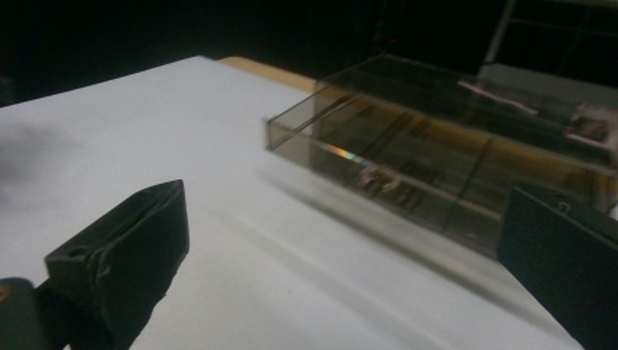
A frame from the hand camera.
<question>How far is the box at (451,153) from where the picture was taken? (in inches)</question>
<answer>Approximately 9.8 inches</answer>
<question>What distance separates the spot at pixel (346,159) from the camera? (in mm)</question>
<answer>Approximately 217 millimeters</answer>
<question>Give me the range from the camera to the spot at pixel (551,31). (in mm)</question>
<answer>Approximately 1338 millimeters</answer>
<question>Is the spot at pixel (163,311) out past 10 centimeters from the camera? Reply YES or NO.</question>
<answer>YES</answer>
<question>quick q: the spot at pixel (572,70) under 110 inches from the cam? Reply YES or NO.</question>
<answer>YES</answer>
